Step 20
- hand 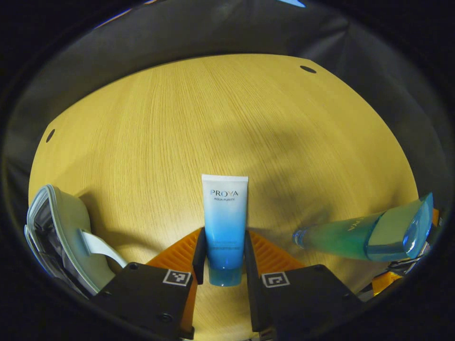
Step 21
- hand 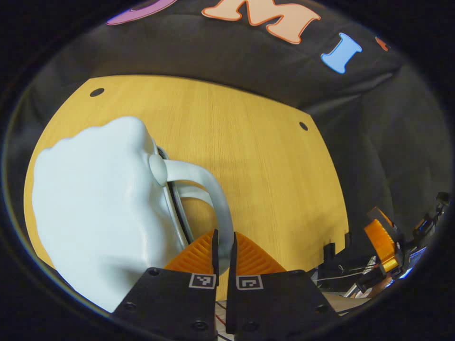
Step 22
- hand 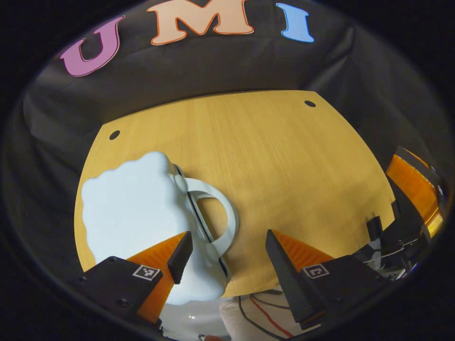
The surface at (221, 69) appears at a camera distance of 17.1 in.
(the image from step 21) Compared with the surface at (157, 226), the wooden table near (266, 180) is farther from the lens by 9.7 in.
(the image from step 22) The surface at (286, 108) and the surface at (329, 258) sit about 21.9 in from each other.
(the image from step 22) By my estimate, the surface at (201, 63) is 15.5 in from the camera.
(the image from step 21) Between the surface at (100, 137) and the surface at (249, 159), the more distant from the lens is the surface at (249, 159).
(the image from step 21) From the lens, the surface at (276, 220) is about 13.0 in away.
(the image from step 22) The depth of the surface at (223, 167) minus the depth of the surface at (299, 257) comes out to 10.9 in.
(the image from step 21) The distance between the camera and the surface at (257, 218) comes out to 12.3 in.
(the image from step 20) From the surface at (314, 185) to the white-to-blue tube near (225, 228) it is 5.1 in.
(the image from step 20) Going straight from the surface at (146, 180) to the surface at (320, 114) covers 12.1 in.
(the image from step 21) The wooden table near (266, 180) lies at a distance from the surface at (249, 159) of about 2.8 in.
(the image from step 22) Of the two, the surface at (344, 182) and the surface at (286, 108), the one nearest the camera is the surface at (344, 182).
